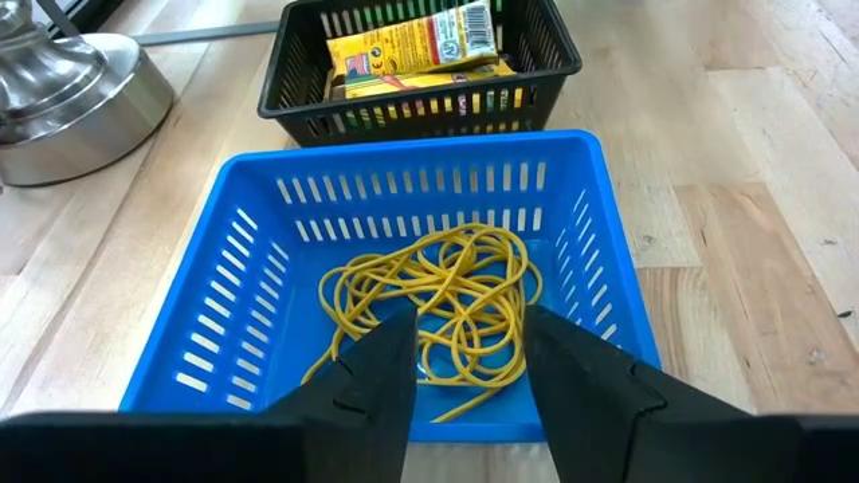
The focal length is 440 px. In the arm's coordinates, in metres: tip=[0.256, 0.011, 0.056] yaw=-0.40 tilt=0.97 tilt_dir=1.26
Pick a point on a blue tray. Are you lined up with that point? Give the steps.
Blue tray: pixel (309, 207)
Where the gripper would land if lowered vertically: (481, 397)
Offset right in the image ≈ -0.073 m
Offset up in the image ≈ 0.082 m
Image right, in the arm's axes = (cos(yaw), sin(yaw)) = (cos(-0.40), sin(-0.40)) = (0.921, -0.389)
Image up, in the arm's axes = (-sin(yaw), cos(yaw)) = (0.389, 0.921)
Move = offset right × image right + offset up × image up = -0.073 × (0.921, -0.389) + 0.082 × (0.389, 0.921) = (-0.035, 0.104) m
Target = tip + move = (0.256, 0.011) + (-0.035, 0.104) = (0.221, 0.115) m
Length of the move = √((-0.035)² + 0.104²) = 0.110 m
Lined up (within 0.02 m)? 0.110 ≥ 0.02, so no
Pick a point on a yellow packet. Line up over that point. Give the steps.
Yellow packet: pixel (443, 42)
Where the gripper would land if lowered vertically: (481, 397)
Offset right in the image ≈ -0.008 m
Offset up in the image ≈ 0.176 m
Image right, in the arm's axes = (cos(yaw), sin(yaw)) = (cos(-0.40), sin(-0.40)) = (0.921, -0.389)
Image up, in the arm's axes = (-sin(yaw), cos(yaw)) = (0.389, 0.921)
Move = offset right × image right + offset up × image up = -0.008 × (0.921, -0.389) + 0.176 × (0.389, 0.921) = (0.061, 0.165) m
Target = tip + move = (0.256, 0.011) + (0.061, 0.165) = (0.317, 0.176) m
Length of the move = √(0.061² + 0.165²) = 0.176 m
Already lined up (within 0.02 m)? 0.176 ≥ 0.02, so no
